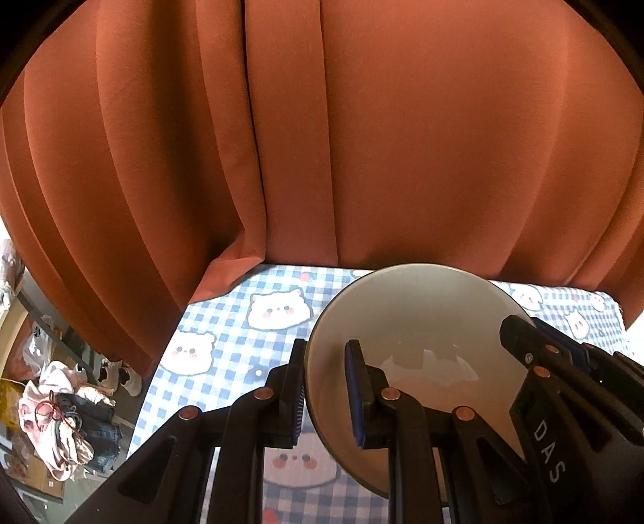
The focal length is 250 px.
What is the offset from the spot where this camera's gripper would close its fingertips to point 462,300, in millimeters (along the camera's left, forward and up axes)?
(-82, 1, 24)

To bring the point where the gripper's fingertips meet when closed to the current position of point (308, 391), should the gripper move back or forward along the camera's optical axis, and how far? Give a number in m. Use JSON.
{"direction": "back", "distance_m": 0.039}

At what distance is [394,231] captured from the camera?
390mm

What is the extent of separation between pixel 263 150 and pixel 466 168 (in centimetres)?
27.9

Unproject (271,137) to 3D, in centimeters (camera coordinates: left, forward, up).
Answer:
(6.5, 26.1, 17.6)

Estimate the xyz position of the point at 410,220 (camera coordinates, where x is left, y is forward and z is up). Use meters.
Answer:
(-0.137, 0.369, 0.097)

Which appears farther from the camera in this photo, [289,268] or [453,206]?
[289,268]

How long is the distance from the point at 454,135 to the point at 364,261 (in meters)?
0.27

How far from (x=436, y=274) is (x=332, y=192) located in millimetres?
239

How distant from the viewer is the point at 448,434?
6.0 cm

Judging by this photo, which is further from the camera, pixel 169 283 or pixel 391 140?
pixel 169 283

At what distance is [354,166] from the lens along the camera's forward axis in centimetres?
30.7

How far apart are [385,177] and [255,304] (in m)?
0.28

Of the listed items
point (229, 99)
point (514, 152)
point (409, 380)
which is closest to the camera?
point (409, 380)

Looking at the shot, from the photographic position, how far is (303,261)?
0.45 meters

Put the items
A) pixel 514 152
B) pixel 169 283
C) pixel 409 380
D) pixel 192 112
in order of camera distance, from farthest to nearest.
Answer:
pixel 169 283 > pixel 192 112 > pixel 514 152 > pixel 409 380

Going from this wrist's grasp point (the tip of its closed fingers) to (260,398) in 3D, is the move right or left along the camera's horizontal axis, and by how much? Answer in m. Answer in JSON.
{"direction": "left", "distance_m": 0.021}

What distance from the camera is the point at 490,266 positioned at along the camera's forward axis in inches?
16.51

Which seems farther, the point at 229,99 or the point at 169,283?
the point at 169,283

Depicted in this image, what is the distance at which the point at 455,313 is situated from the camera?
0.439 feet

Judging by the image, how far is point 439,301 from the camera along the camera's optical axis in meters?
0.14

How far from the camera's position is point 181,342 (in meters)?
0.34

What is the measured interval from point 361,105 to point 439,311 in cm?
25.1

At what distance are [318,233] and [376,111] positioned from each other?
0.689 feet

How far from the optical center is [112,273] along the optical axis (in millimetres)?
398

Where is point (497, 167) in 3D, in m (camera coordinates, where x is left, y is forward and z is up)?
(-0.254, 0.269, 0.168)

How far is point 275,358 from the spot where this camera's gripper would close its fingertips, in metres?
0.22
